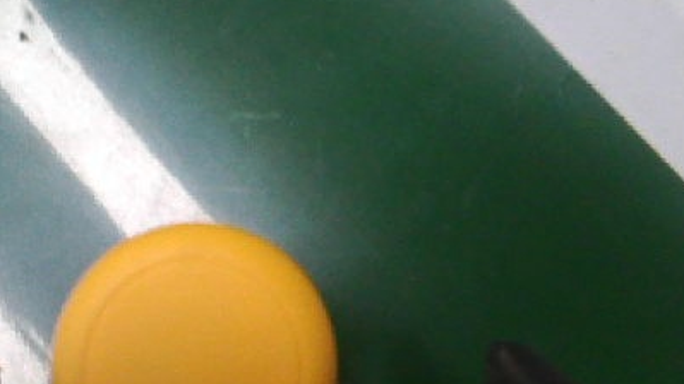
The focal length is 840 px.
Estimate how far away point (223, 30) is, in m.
0.198
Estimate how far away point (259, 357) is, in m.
0.116
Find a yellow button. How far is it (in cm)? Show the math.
Position in the image: (196, 345)
Endpoints: (54, 373), (335, 373)
Apparent span = 335 - 54 = 281 px
Actual span ~ 4.0 cm
Depth = focal length * actual span / apparent span = 840 * 4.0 / 281 = 12.0 cm
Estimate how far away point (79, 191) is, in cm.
19.1
